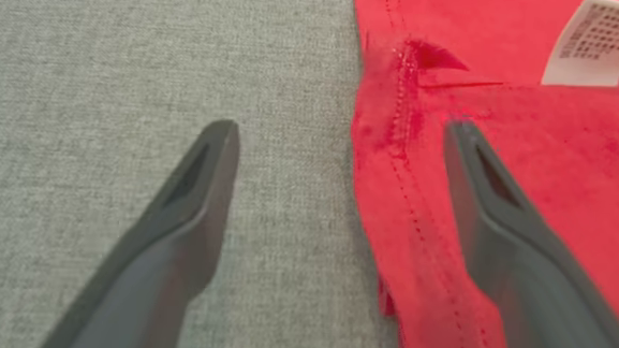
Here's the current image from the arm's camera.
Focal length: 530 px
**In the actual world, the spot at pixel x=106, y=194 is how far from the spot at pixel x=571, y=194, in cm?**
12.2

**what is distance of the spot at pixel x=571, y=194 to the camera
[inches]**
5.4

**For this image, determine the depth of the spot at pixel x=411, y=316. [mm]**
118

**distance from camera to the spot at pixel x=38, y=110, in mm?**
153

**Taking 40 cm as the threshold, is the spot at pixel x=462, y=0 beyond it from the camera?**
no

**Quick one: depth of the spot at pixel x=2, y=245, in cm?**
13.0

